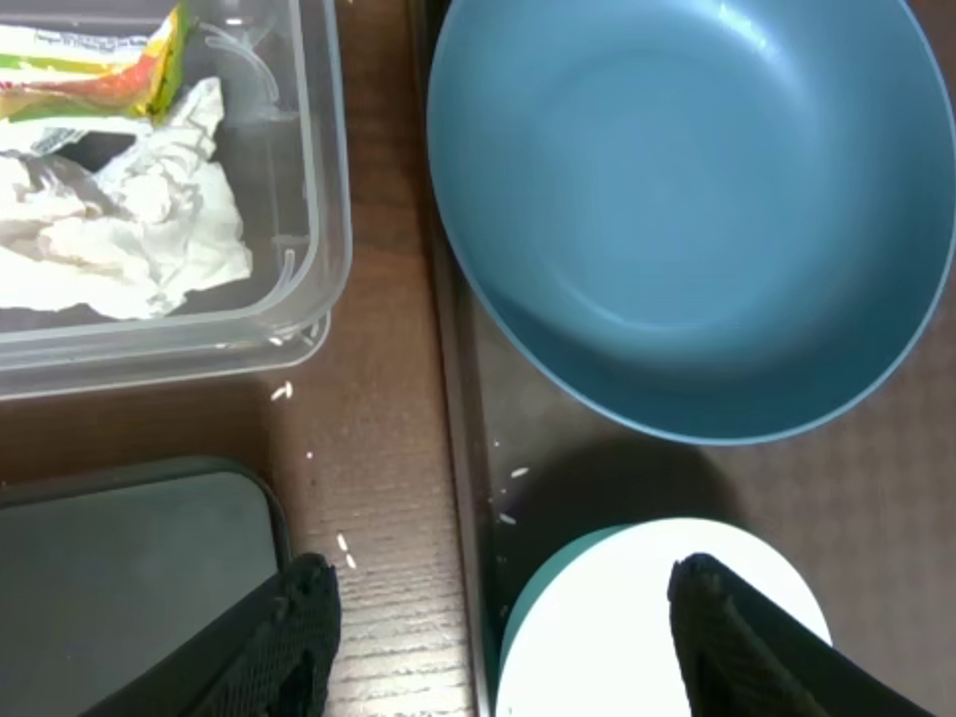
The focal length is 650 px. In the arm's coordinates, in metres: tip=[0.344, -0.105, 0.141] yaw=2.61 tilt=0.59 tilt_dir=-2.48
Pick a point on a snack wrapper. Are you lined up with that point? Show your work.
Snack wrapper: at (38, 72)
Going straight down, the gripper lands at: (400, 482)
Error right in the image: about -0.118 m
Error up in the image: about 0.129 m
Image right, in the arm's axes = (cos(yaw), sin(yaw)) = (cos(2.61), sin(2.61)) = (-0.862, 0.507)
Image up, in the arm's axes = (-sin(yaw), cos(yaw)) = (-0.507, -0.862)
Move = error right * image right + error up * image up = -0.118 * (-0.862, 0.507) + 0.129 * (-0.507, -0.862) = (0.036, -0.171) m
Target = tip + move = (0.344, -0.105) + (0.036, -0.171) = (0.380, -0.276) m
Length of the move = sqrt(0.036^2 + (-0.171)^2) = 0.175 m
Lined up (within 0.02 m)? 0.175 >= 0.02, so no
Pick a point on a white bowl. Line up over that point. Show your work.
White bowl: at (604, 634)
Going straight down, the gripper lands at: (400, 482)
Error right in the image: about 0.071 m
Error up in the image: about -0.051 m
Image right, in the arm's axes = (cos(yaw), sin(yaw)) = (cos(2.61), sin(2.61)) = (-0.862, 0.507)
Image up, in the arm's axes = (-sin(yaw), cos(yaw)) = (-0.507, -0.862)
Move = error right * image right + error up * image up = 0.071 * (-0.862, 0.507) + (-0.051) * (-0.507, -0.862) = (-0.035, 0.080) m
Target = tip + move = (0.344, -0.105) + (-0.035, 0.080) = (0.309, -0.025) m
Length of the move = sqrt((-0.035)^2 + 0.080^2) = 0.087 m
Lined up before moving (within 0.02 m)? 0.087 >= 0.02, so no
